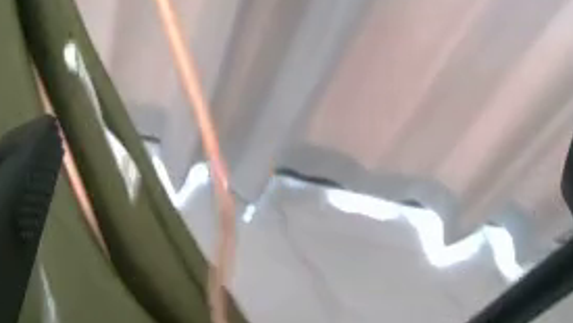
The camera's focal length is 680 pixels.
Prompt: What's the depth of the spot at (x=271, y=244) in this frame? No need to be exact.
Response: The camera is 1.35 metres from the spot at (x=271, y=244).

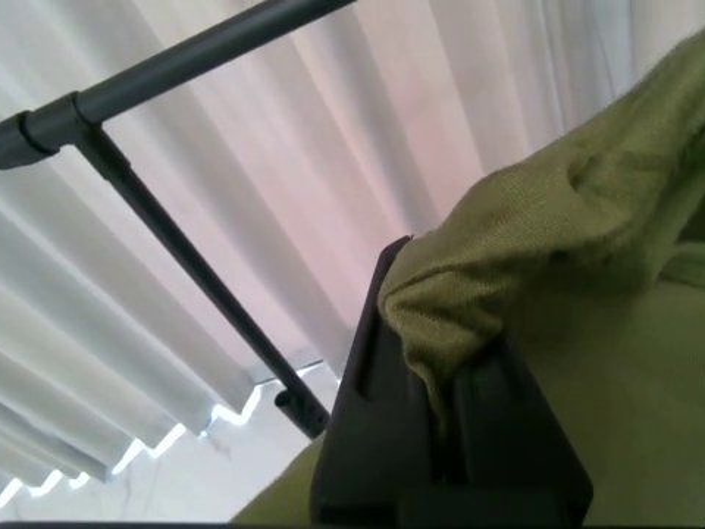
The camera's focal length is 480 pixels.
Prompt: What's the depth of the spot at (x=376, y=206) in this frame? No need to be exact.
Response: The camera is 1.29 metres from the spot at (x=376, y=206).

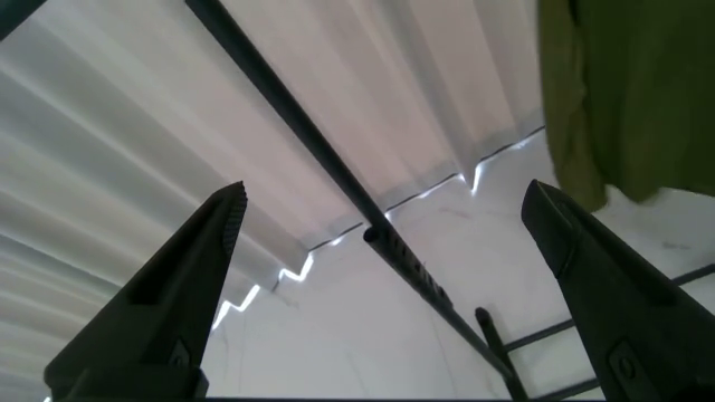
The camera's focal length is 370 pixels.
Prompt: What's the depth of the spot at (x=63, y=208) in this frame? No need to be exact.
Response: The camera is 1.16 metres from the spot at (x=63, y=208).

